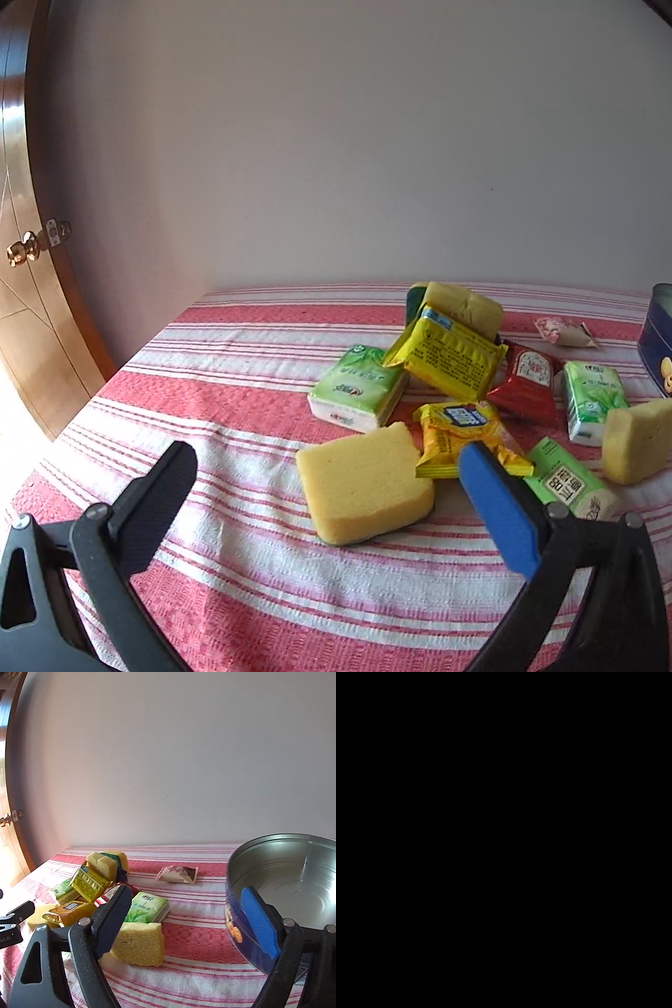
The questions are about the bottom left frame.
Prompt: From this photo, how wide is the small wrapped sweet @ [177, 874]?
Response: Roughly 30 millimetres.

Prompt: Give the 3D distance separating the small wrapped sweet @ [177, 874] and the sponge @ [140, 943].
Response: Roughly 159 millimetres.

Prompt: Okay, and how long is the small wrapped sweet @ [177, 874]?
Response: Roughly 70 millimetres.

